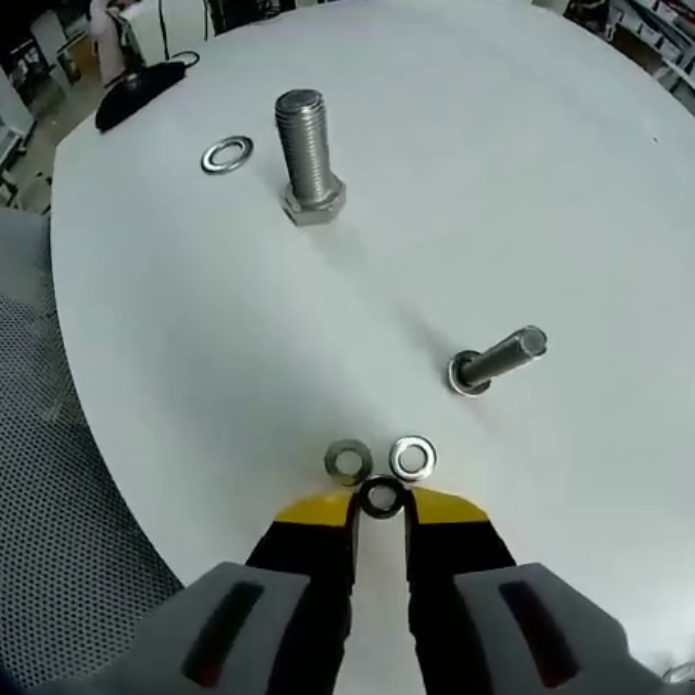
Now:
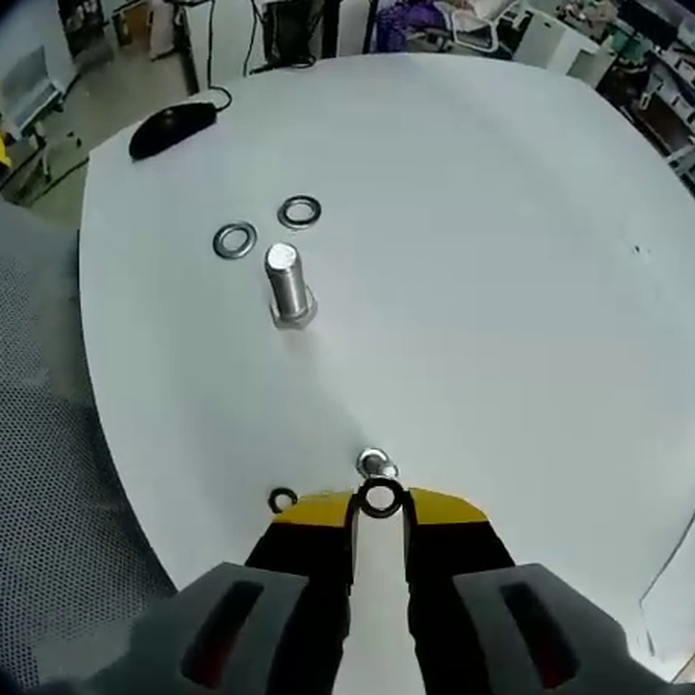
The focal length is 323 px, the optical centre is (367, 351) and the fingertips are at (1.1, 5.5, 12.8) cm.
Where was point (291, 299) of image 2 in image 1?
[313, 173]
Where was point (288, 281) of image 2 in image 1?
[308, 137]
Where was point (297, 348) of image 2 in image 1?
[324, 248]
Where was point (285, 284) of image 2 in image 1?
[304, 143]
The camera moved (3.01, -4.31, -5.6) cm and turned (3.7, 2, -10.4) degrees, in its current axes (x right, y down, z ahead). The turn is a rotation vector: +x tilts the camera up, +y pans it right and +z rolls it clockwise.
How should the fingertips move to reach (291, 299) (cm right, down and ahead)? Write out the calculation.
Same point in image 1: (313, 173)
Lens distortion: too large to triangulate
Estimated depth ≈ 18.5 cm
Right of the camera = (x − centre x) × depth ÷ focal length = (291 − 367) × 18.5 ÷ 323 = -4.4 cm
Down from the camera = (y − centre y) × depth ÷ focal length = (299 − 351) × 18.5 ÷ 323 = -3.0 cm
From the fingertips = (right, down, depth) − fingertips = (-4.4, -3.0, 18.5) − (1.1, 5.5, 12.8) = (-5.5, -8.5, 5.7) cm
Between the fingers? no
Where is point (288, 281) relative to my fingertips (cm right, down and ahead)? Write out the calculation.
Same point in image 1: (308, 137)
Lens distortion: too large to triangulate
Estimated depth ≈ 16.4 cm
Right of the camera ≈ -4.1 cm
Down from the camera ≈ -3.7 cm
From the fingertips = (right, down, depth) − fingertips = (-4.1, -3.7, 16.4) − (1.1, 5.5, 12.8) = (-5.2, -9.2, 3.6) cm
Between the fingers? no
